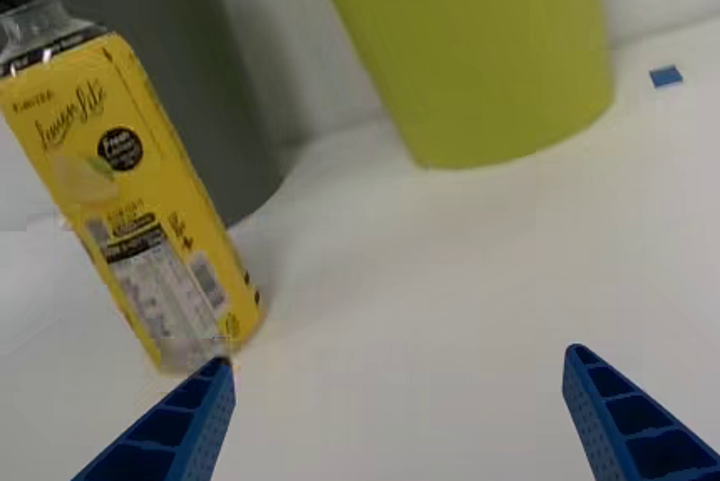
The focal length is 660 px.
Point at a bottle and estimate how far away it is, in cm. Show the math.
Location: (84, 113)
Edges: (51, 194), (170, 124)
Apparent size = sqrt((170 - 51)**2 + (194 - 124)**2) = 138 px
Real size ~ 6.0 cm
Distance from the camera = focal length * real size / apparent size = 660 * 6.0 / 138 = 28.7 cm
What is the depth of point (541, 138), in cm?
42.8
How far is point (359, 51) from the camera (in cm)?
45.9
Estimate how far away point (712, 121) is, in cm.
38.1
